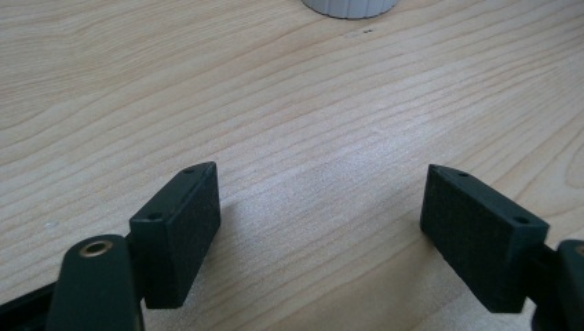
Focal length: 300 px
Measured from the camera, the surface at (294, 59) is 14.3cm away.
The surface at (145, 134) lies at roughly 12.6cm from the camera.
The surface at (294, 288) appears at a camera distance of 9.6cm.
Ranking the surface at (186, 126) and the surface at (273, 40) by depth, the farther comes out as the surface at (273, 40).
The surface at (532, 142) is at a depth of 12.2cm.
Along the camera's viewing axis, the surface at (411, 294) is 9.4cm out.
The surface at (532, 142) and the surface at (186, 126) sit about 14.4cm from each other.
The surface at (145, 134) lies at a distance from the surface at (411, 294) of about 11.8cm.
